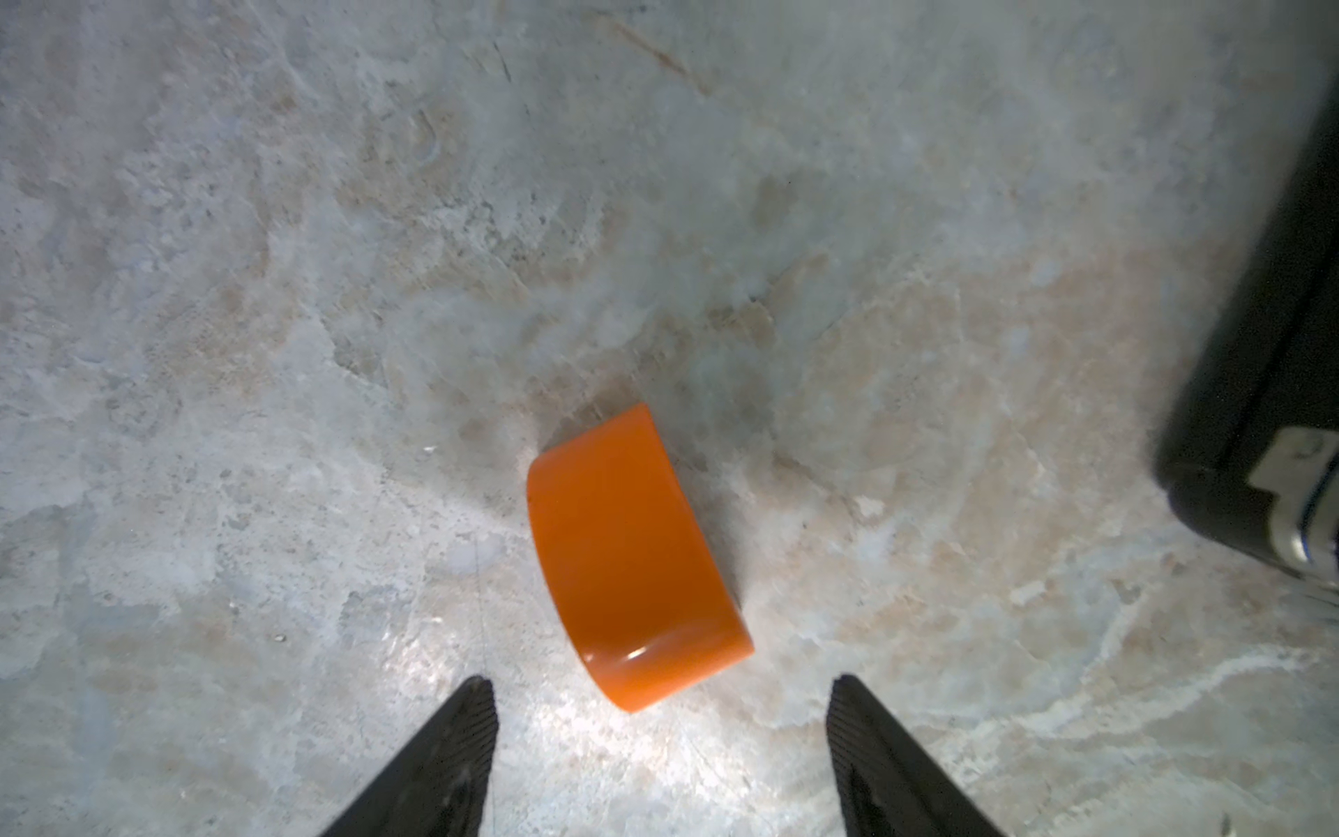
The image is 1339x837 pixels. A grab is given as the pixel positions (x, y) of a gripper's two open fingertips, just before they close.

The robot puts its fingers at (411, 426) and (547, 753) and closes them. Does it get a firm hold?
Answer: No

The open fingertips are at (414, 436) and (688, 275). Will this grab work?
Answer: No

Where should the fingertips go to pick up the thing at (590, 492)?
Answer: [[534, 589], [734, 485]]

